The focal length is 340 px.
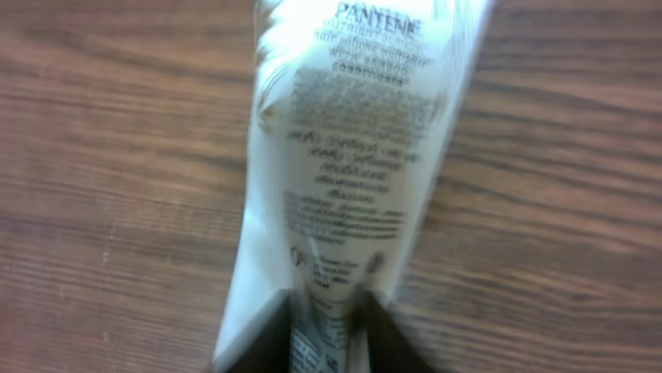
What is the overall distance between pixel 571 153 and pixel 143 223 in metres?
0.161

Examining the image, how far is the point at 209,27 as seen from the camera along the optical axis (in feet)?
0.388

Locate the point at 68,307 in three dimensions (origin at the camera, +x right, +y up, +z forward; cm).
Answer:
(-11.4, -5.4, 14.6)

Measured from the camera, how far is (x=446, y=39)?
0.109 meters

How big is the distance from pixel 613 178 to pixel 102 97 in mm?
186

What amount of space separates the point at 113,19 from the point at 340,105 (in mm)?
91

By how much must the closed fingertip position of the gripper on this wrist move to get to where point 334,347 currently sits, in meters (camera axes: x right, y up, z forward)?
(0.002, -0.013, 0.004)

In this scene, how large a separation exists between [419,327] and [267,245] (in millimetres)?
67

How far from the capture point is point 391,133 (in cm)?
11.0

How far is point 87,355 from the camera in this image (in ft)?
0.492

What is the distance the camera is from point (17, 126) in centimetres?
13.3

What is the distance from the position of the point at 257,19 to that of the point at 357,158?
6.0cm

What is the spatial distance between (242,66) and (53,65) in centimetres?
7.5

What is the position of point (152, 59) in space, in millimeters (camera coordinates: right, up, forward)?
(-64, 46, 122)

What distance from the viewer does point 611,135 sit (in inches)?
4.35

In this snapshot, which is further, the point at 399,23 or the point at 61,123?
the point at 61,123

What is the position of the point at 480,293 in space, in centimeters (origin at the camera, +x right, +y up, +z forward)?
(5.7, -4.1, 12.5)

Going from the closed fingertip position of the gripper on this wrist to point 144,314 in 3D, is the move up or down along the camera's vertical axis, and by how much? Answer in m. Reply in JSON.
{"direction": "down", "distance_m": 0.020}

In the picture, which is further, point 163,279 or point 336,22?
point 163,279

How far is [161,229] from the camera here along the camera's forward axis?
135 mm

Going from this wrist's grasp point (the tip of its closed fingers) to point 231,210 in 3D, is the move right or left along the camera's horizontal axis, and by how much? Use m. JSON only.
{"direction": "left", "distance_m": 0.037}

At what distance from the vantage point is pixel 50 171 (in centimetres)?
13.5

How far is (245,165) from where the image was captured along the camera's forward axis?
126 mm

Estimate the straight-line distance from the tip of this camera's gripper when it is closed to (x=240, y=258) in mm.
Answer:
51

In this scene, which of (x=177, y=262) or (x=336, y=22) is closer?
(x=336, y=22)
